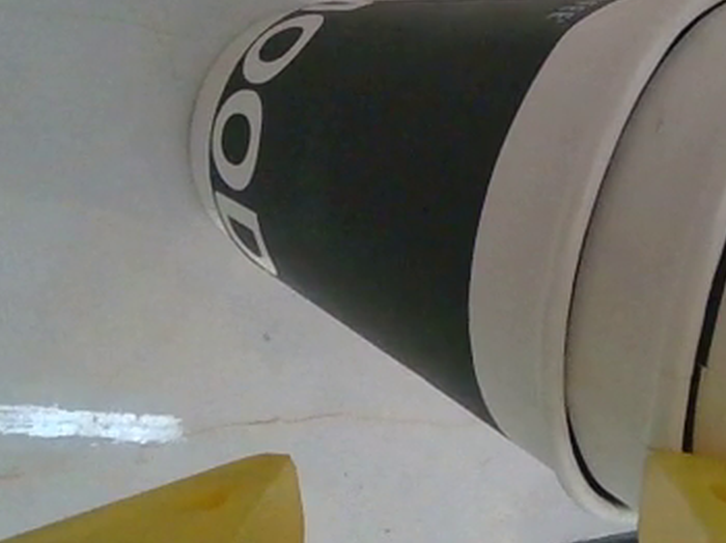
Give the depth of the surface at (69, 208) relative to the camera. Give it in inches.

It's about 6.6 inches away.

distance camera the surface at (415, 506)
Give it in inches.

It's about 10.9 inches away.

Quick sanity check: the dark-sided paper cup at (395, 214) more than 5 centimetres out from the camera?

yes

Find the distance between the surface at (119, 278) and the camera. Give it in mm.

Looks like 180 millimetres.

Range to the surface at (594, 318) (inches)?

The camera is 3.6 inches from the surface at (594, 318).

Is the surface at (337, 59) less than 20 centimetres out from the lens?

yes

